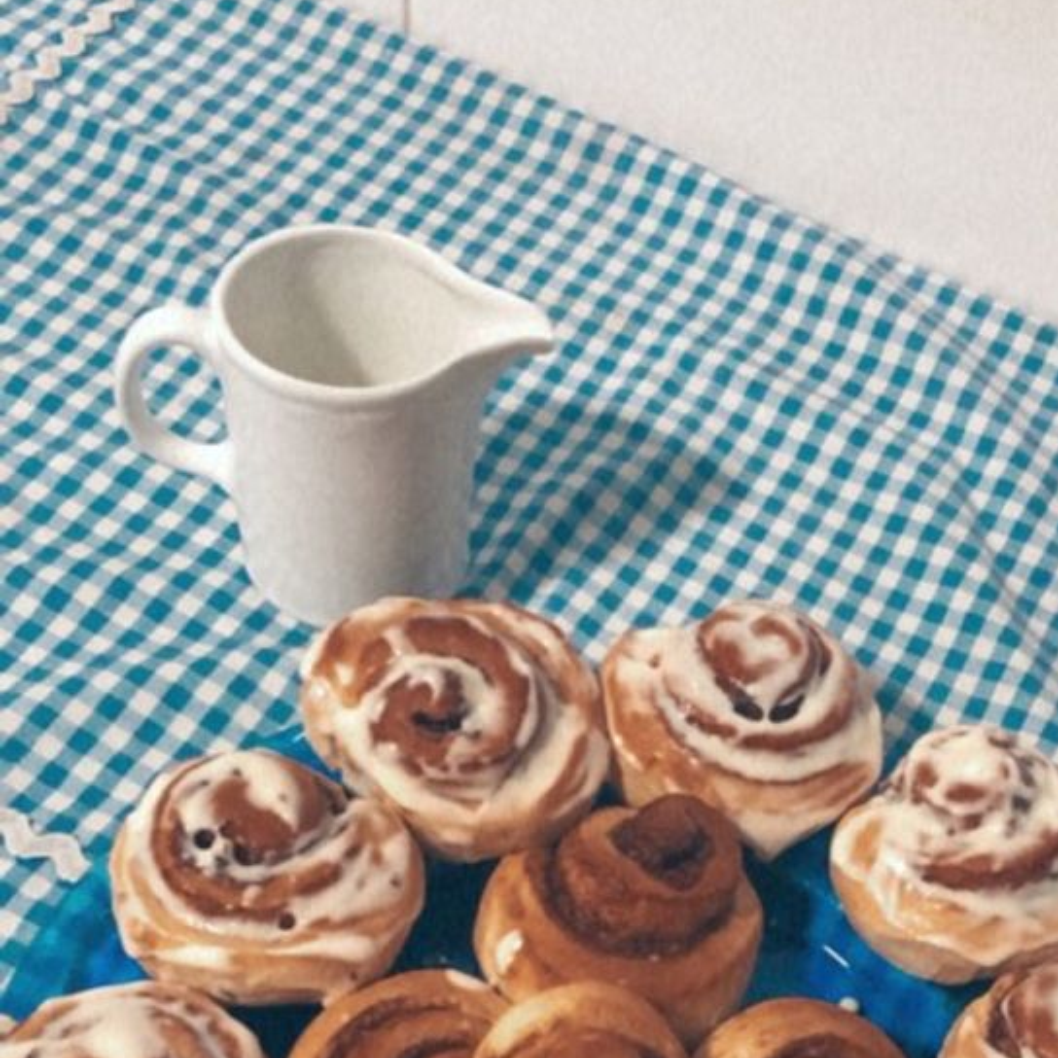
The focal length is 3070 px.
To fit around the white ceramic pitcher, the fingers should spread 10.6 cm.
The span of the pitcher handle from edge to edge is 2.6 cm.
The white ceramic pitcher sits 71.2 cm from the camera.
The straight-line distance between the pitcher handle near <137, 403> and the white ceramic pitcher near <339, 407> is 7.8 cm.
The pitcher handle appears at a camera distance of 76.7 cm.
